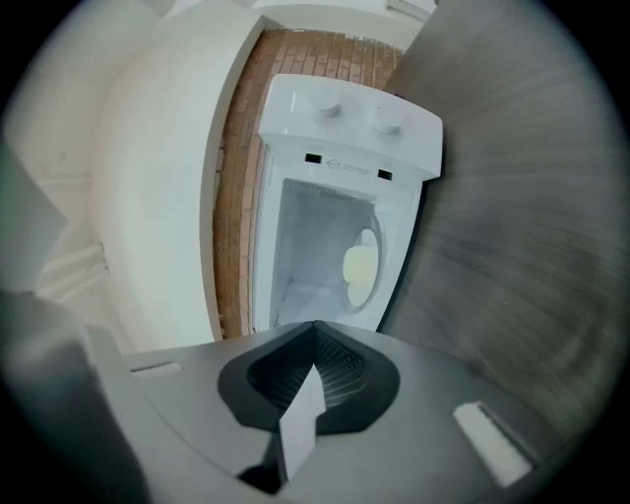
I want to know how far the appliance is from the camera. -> 16.1 cm.
